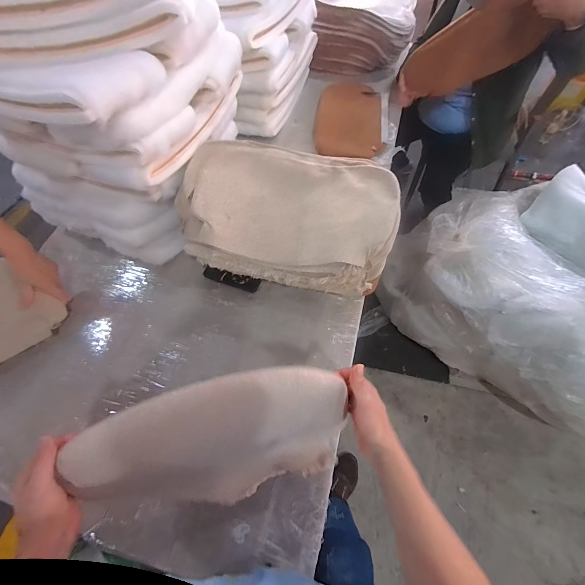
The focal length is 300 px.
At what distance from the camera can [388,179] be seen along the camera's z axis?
64.4 centimetres

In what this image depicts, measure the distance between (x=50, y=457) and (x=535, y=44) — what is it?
5.205ft

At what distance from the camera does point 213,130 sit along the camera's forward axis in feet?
2.51

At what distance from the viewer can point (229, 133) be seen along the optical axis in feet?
2.87

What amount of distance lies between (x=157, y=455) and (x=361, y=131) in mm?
1074

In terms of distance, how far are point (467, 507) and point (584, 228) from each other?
3.694 feet

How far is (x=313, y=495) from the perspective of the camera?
58.5 cm

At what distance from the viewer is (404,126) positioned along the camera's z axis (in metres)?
1.76

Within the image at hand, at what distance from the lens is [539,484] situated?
113.2 cm

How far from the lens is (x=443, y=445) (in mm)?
1228

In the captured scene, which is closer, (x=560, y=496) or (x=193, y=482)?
(x=193, y=482)

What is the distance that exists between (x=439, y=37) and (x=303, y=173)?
29.67 inches

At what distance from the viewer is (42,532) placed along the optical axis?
1.182 ft

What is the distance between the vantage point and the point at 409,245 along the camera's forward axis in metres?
1.32

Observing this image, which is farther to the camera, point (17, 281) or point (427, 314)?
point (427, 314)

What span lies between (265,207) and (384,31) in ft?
3.20

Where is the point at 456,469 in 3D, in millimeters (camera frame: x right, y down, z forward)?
(653, 704, 1181)

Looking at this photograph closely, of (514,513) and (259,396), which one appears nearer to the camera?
(259,396)

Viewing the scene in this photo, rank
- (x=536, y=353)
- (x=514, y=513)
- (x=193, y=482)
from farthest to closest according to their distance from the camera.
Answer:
1. (x=514, y=513)
2. (x=536, y=353)
3. (x=193, y=482)

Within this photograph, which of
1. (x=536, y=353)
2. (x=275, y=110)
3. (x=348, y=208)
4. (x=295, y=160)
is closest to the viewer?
(x=348, y=208)

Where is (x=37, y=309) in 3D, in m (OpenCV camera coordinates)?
(-0.626, 0.043, 0.738)

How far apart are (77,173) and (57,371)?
1.585 feet

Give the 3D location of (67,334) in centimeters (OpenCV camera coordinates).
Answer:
(-59.3, 11.1, 79.0)
